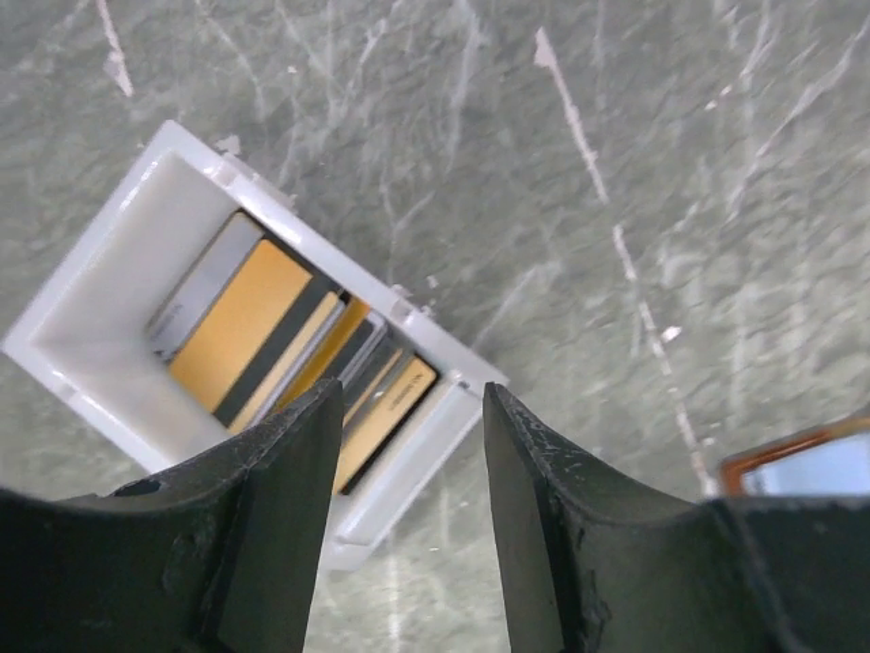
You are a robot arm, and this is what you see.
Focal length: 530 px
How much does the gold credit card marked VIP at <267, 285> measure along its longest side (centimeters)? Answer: 8.5 centimeters
